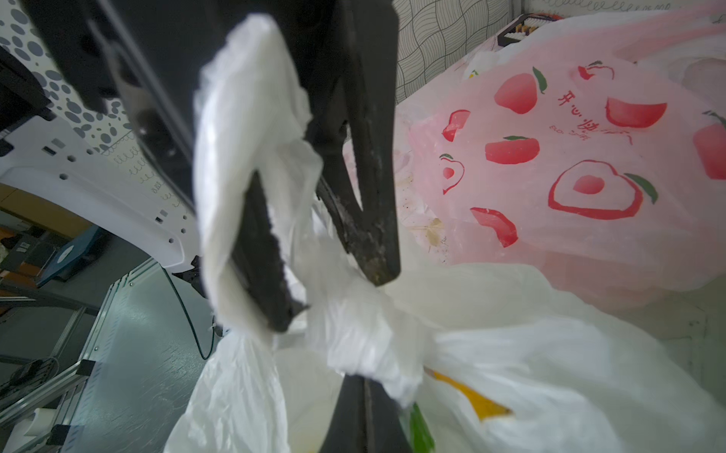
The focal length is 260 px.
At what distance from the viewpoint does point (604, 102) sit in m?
0.287

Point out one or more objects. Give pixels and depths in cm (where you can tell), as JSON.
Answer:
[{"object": "bunched white handle", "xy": [354, 334]}, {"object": "pink strawberry-print bag", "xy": [571, 156], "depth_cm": 25.4}]

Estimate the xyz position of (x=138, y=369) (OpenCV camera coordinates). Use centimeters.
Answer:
(-44.7, 26.6, 50.8)

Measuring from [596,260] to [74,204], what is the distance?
0.507m

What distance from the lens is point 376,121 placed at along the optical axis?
0.073 meters

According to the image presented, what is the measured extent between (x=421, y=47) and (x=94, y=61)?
2.179 feet

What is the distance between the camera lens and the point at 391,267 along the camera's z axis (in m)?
0.076

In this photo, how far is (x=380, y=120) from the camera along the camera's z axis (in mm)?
74

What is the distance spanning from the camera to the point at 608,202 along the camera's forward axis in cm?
22.2

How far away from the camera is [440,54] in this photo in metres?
0.619

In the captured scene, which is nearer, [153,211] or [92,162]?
[92,162]

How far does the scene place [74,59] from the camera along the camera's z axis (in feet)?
0.221

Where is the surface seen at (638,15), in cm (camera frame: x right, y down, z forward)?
(34.9, -25.0, 32.4)

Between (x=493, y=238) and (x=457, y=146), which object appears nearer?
(x=493, y=238)

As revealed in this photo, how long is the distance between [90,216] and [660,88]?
23.89 inches

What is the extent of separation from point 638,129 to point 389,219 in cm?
32.1

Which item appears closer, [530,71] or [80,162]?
[80,162]

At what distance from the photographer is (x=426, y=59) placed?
0.615 metres
